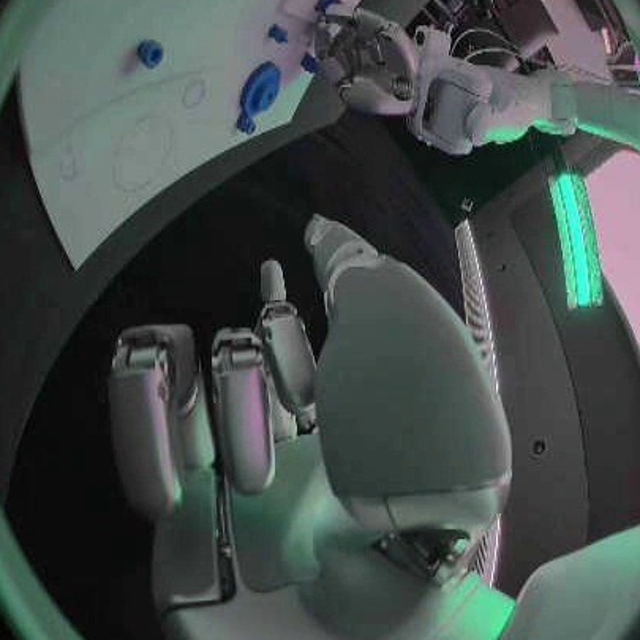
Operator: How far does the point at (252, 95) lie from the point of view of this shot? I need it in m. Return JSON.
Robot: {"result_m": 0.186}
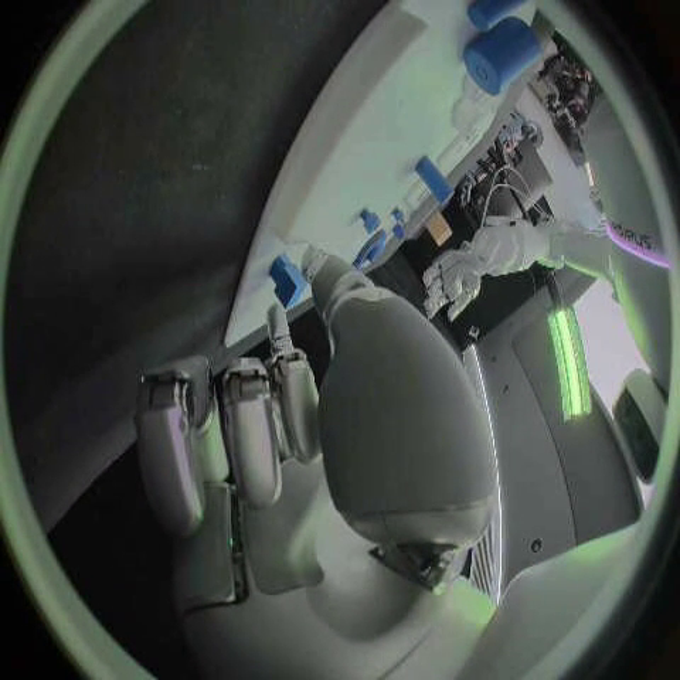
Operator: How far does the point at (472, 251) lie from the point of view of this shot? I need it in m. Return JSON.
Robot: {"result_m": 0.333}
